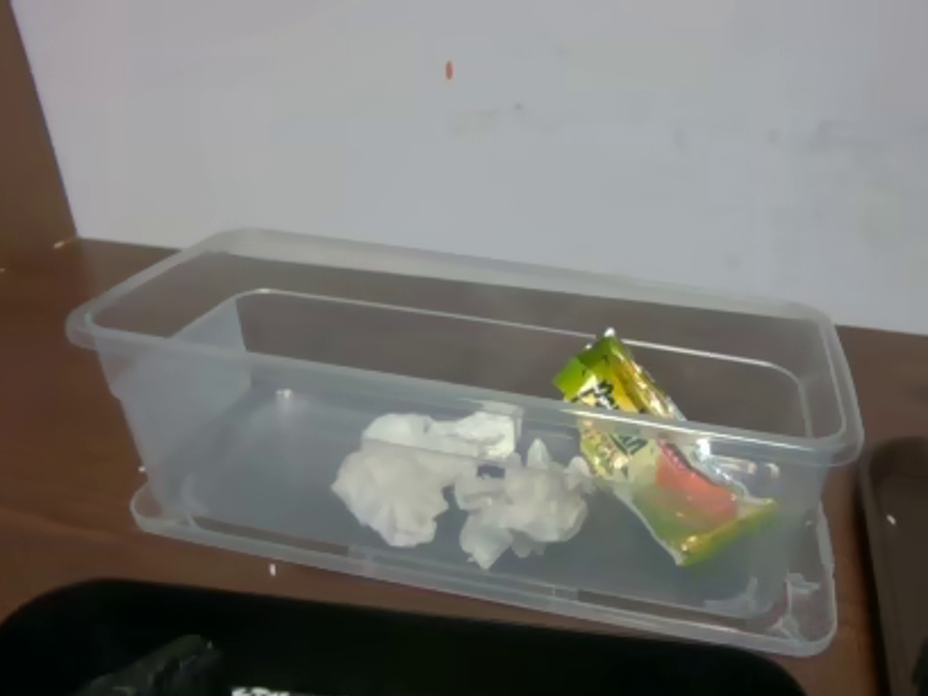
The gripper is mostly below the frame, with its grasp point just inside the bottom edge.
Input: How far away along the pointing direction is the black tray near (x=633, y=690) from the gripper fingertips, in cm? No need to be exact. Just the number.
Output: 12
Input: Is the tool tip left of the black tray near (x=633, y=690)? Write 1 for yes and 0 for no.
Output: 1
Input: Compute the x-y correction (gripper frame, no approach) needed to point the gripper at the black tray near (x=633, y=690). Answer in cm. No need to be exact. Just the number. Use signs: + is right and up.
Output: 2, -14
